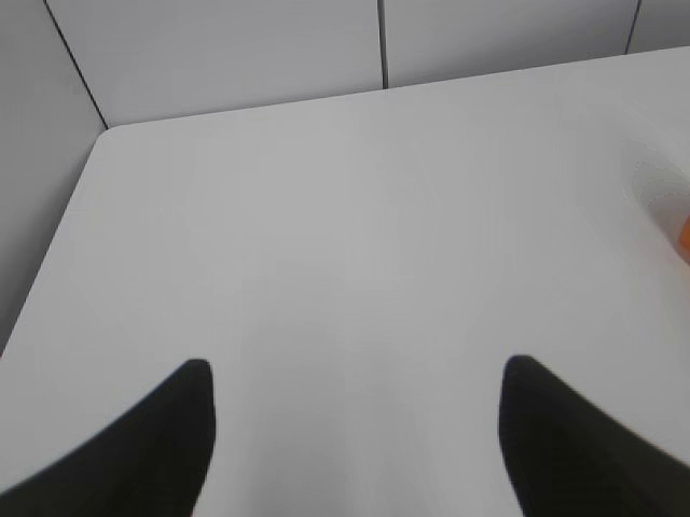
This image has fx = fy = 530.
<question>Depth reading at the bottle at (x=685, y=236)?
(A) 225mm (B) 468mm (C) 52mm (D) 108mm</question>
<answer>(B) 468mm</answer>
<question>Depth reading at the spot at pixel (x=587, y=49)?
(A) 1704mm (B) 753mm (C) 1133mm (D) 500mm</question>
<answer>(B) 753mm</answer>
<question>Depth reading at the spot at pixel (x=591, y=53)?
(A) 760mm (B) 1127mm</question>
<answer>(A) 760mm</answer>
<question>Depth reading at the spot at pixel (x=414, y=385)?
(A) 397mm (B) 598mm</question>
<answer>(A) 397mm</answer>
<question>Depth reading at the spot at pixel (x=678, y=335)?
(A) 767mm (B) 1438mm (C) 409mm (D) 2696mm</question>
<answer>(C) 409mm</answer>
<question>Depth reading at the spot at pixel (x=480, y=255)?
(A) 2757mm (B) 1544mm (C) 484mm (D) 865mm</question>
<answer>(C) 484mm</answer>
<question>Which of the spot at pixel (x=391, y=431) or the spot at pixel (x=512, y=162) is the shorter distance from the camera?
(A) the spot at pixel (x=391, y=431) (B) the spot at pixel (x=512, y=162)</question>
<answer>(A) the spot at pixel (x=391, y=431)</answer>
